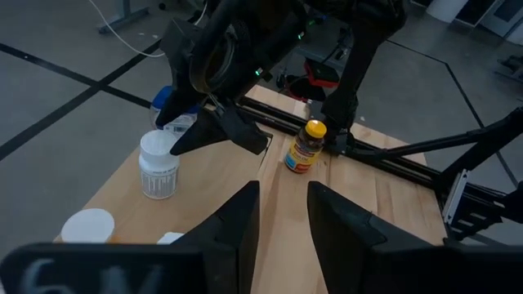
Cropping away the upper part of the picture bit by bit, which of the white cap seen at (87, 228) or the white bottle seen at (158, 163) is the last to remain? the white cap
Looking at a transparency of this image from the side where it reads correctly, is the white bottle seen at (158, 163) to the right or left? left
